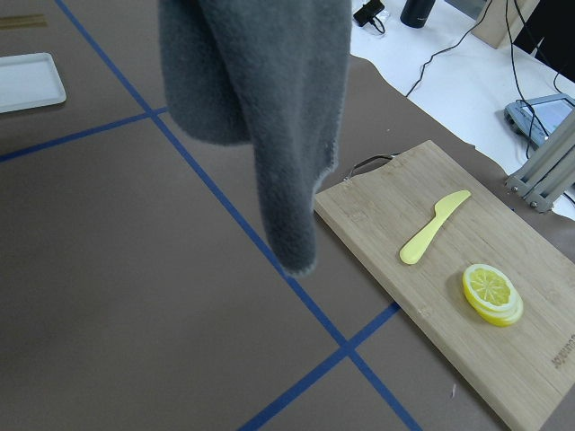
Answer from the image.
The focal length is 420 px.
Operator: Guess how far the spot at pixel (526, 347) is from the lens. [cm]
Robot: 43.6 centimetres
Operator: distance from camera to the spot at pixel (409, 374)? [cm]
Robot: 41.0 centimetres
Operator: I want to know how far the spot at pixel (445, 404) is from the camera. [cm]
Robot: 39.8 centimetres
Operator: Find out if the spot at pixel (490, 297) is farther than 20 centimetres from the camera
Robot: yep
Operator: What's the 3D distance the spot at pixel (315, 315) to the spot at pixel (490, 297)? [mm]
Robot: 189 millimetres
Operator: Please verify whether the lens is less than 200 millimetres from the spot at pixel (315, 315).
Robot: nope
